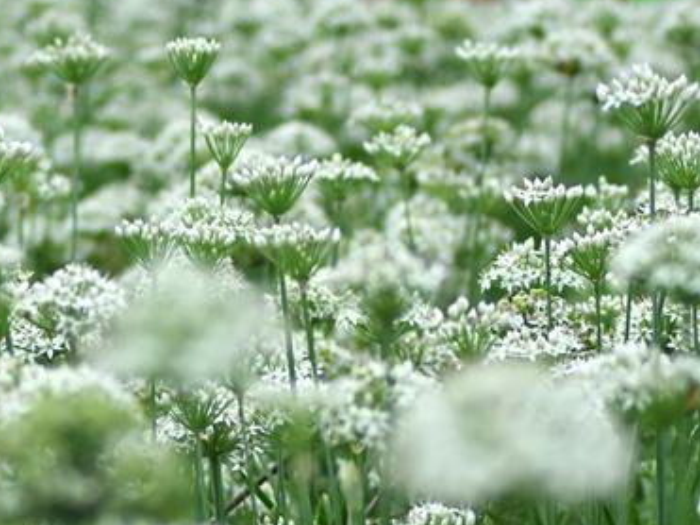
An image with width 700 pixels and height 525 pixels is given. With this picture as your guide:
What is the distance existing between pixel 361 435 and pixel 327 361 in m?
0.76

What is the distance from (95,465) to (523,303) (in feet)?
4.36

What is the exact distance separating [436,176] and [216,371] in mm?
1990

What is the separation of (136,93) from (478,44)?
9.02 ft

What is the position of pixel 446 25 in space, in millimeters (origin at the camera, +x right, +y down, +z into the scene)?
(264, -654, 5315)

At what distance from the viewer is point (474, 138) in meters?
4.35

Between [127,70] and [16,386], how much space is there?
4961mm

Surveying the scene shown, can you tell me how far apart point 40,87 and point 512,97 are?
1.49 metres

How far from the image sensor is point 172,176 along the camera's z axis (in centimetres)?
455

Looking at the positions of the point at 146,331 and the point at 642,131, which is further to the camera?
the point at 642,131

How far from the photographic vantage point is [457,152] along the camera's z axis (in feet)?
15.0

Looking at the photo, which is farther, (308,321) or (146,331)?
(308,321)

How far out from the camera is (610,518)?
10.9 feet

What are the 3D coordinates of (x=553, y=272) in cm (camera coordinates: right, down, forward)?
(34, 2, 321)

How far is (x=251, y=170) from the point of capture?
2.85 meters

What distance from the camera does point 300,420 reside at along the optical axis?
2451mm

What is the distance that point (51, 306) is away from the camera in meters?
2.32

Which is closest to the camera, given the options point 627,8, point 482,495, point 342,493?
point 482,495

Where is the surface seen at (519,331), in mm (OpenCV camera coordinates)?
(254, 104, 2896)

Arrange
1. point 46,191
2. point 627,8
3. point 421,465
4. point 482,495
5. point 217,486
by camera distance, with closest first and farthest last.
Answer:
1. point 421,465
2. point 482,495
3. point 217,486
4. point 46,191
5. point 627,8

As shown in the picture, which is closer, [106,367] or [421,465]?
[421,465]

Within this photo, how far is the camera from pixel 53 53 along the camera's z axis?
11.3ft

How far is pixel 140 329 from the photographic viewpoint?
189 centimetres
